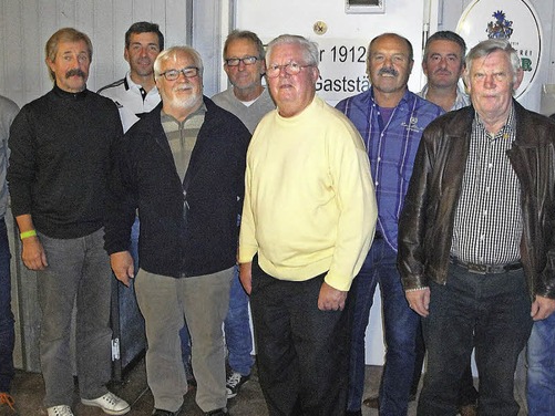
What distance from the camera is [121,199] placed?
108 inches

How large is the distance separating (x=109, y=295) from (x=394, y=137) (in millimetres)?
1477

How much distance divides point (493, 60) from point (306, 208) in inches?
32.0

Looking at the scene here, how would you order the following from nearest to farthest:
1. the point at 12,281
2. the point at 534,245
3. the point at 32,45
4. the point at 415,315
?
1. the point at 534,245
2. the point at 415,315
3. the point at 12,281
4. the point at 32,45

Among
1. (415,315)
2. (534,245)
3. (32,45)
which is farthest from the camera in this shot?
(32,45)

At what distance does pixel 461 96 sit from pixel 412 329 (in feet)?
3.92

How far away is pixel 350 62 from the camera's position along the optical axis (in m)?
3.73

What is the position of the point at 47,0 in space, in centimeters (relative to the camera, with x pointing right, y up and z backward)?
(-143, 129, -403)

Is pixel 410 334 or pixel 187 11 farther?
pixel 187 11

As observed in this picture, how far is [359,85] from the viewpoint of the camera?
373 cm

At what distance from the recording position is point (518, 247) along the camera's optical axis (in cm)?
223

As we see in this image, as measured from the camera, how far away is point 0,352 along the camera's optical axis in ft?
10.0

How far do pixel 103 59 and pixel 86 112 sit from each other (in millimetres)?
1339

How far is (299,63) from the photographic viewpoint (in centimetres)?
232

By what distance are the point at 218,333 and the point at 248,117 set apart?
108 cm

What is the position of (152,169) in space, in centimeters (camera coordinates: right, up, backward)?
(-50, 15, -261)

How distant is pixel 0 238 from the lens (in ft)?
9.85

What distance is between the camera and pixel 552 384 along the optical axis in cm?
256

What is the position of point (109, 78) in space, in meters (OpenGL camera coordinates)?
(-1.04, 0.81, -4.02)

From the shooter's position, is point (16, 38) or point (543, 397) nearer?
point (543, 397)

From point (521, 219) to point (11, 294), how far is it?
2583mm

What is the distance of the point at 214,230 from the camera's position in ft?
8.66
